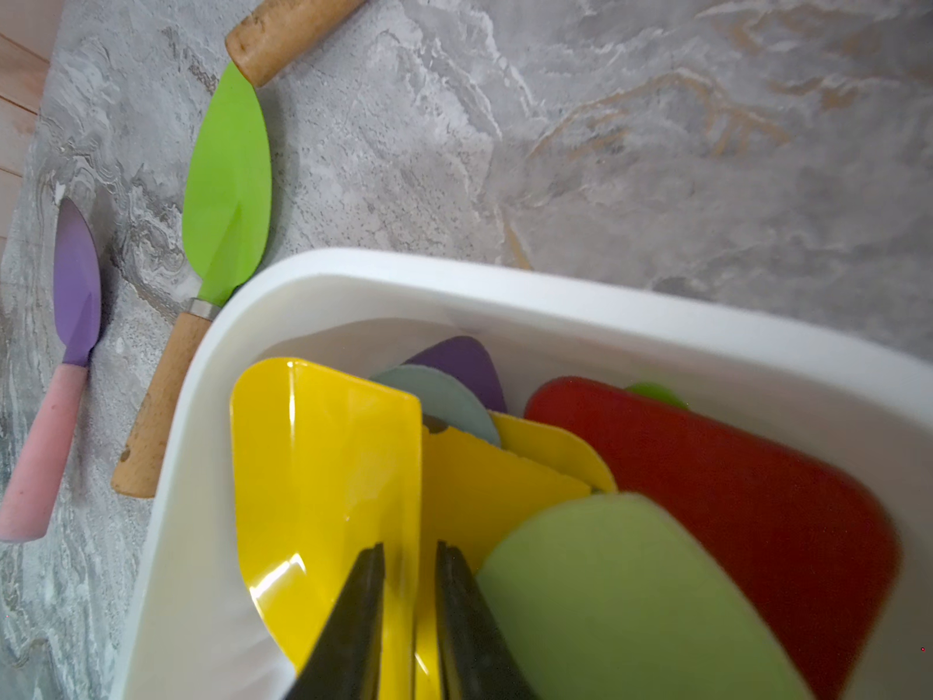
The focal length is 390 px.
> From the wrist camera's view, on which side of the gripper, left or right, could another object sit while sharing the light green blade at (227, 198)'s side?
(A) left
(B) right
(A)
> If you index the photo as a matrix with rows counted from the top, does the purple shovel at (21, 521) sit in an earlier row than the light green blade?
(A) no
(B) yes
(A)
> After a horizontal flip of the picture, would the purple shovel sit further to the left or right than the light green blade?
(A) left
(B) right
(B)
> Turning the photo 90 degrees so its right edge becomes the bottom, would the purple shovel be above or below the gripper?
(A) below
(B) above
(B)
